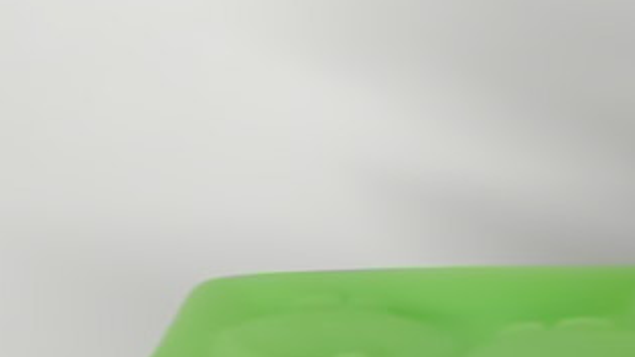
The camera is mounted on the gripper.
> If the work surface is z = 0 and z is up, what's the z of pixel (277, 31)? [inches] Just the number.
0.0
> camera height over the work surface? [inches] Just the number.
7.9
